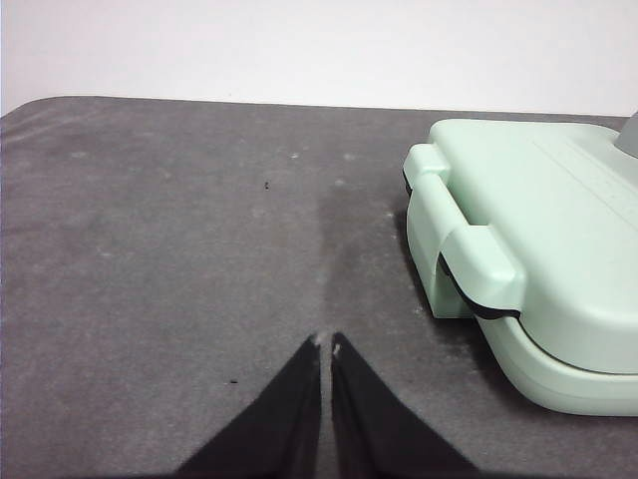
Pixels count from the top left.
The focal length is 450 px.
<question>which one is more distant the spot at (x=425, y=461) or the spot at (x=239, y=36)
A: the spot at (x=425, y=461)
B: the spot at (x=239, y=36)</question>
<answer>B</answer>
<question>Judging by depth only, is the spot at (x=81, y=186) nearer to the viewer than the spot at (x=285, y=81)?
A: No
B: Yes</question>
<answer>B</answer>
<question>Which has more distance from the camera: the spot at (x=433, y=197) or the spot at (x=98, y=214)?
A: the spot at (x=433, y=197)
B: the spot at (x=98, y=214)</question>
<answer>B</answer>
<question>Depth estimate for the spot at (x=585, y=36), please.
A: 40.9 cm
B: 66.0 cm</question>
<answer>B</answer>
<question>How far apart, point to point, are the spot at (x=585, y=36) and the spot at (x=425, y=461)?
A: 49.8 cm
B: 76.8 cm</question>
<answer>B</answer>
